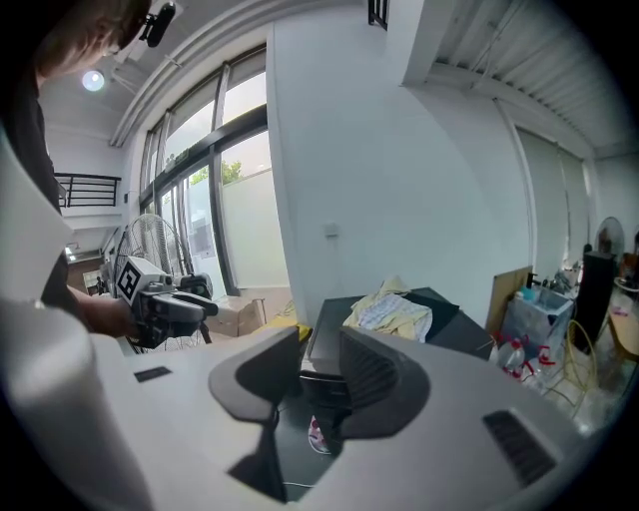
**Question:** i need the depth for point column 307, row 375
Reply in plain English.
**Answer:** Point column 307, row 375 has a depth from the camera of 356 mm.

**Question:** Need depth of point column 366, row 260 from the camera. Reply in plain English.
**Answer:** Measured from the camera, point column 366, row 260 is 1029 mm away.

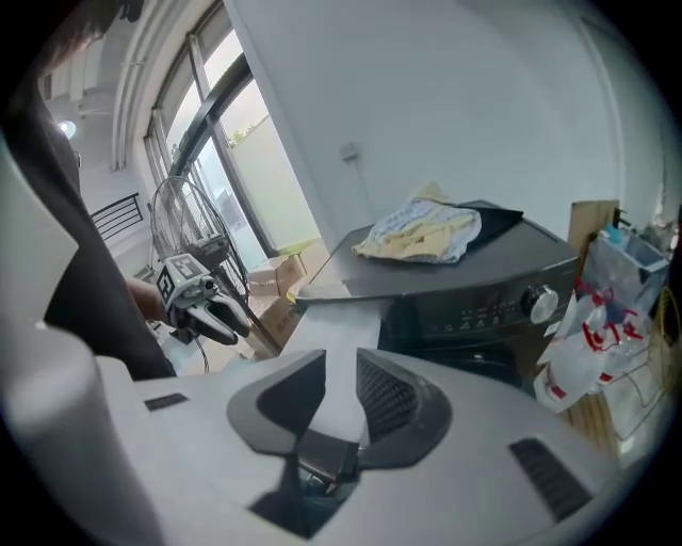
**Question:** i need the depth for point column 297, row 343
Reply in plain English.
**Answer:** Point column 297, row 343 has a depth from the camera of 301 mm.

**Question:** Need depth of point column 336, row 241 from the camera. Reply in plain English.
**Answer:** Measured from the camera, point column 336, row 241 is 1116 mm away.

